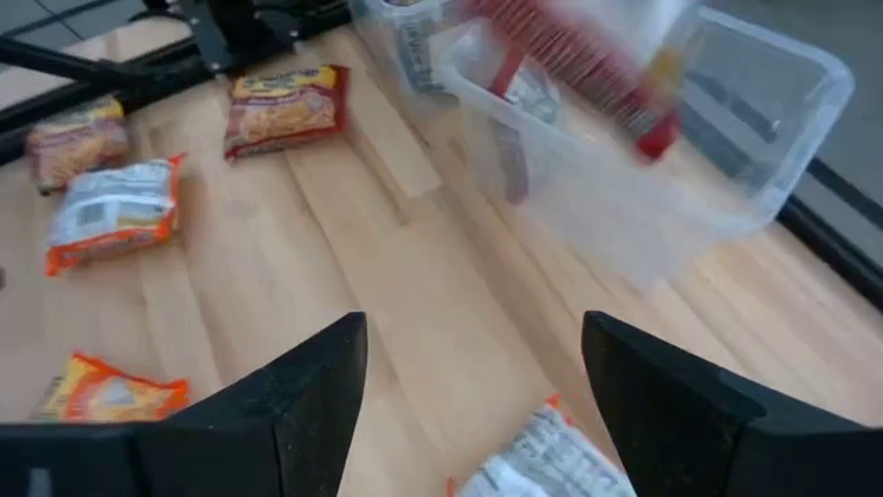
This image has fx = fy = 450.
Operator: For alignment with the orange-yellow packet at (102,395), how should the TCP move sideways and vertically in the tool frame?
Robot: Left 28.2 cm, down 17.8 cm
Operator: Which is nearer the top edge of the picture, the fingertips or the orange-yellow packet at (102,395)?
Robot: The fingertips
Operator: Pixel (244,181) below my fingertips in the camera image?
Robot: No
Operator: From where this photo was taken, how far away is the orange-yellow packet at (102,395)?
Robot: 35.7 cm
